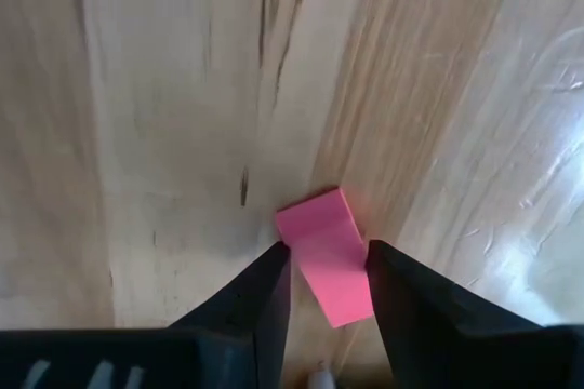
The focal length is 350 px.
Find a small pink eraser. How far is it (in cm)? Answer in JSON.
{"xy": [317, 226], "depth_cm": 10.0}
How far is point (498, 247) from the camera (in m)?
0.115
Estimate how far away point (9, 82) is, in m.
0.074
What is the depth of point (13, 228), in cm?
9.3
